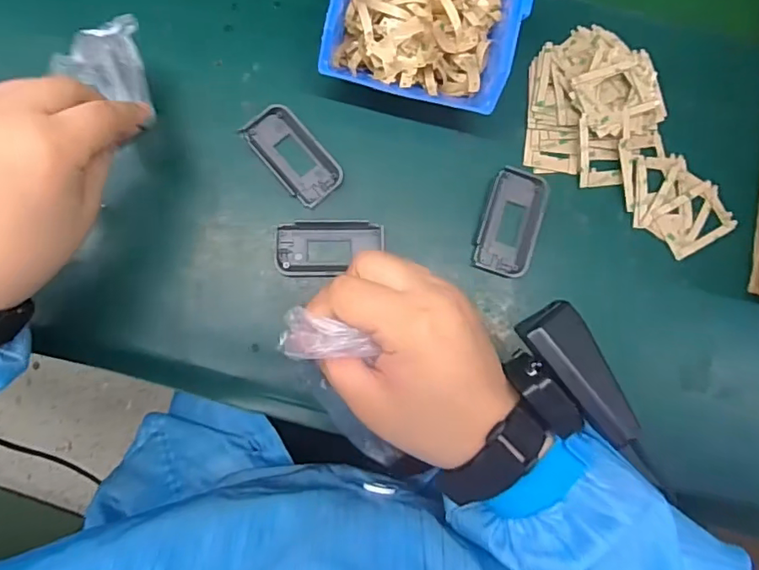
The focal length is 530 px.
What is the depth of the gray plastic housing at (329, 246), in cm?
37.1
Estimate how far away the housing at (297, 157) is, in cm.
38.0
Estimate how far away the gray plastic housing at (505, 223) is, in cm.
37.9
